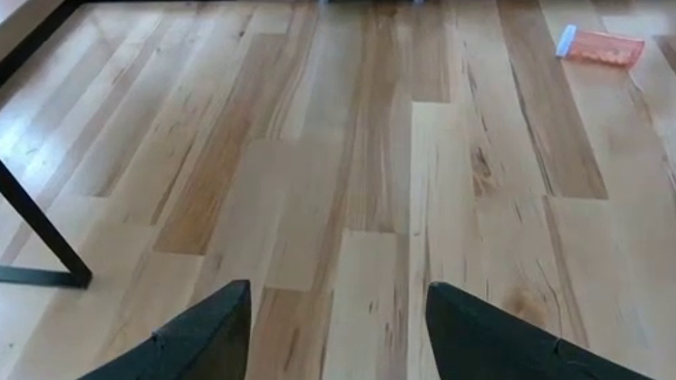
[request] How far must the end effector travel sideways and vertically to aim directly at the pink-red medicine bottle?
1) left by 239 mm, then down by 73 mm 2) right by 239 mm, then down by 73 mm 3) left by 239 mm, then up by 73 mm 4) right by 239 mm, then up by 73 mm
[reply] 4)
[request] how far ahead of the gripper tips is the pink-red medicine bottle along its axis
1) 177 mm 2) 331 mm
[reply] 2)
